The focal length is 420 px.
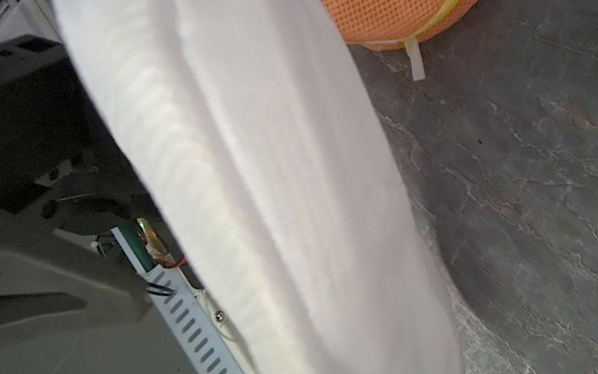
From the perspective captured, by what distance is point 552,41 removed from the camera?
30.3 cm

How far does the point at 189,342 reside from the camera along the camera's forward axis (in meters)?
0.453

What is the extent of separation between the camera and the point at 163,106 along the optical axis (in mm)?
65

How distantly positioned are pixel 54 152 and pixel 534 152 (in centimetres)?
29.9

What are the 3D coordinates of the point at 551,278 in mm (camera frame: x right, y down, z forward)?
(198, 68, 296)

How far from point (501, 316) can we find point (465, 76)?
18.9 cm

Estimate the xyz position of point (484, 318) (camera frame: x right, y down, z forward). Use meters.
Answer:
(0.151, 0.101, 0.320)

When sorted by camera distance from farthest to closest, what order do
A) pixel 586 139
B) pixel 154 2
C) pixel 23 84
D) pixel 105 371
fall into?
pixel 105 371
pixel 586 139
pixel 23 84
pixel 154 2

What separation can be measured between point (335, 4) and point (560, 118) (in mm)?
190

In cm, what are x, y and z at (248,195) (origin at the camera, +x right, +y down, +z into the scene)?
(-0.6, 0.1, 6.8)

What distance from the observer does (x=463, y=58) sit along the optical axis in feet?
1.107

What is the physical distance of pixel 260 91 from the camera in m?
0.070

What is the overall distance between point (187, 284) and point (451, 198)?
26.6 centimetres

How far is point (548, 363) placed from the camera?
29.4 cm

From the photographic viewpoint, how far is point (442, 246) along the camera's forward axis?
0.339 m

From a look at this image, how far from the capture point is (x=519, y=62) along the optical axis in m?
0.315

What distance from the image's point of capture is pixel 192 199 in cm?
6.7

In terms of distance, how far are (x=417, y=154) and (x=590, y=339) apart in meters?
0.196

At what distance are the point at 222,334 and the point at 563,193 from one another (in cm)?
33.0

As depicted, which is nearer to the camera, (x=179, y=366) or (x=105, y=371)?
(x=179, y=366)

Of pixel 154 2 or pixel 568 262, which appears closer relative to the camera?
pixel 154 2

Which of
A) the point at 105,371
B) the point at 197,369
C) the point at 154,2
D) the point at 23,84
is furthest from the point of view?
the point at 105,371
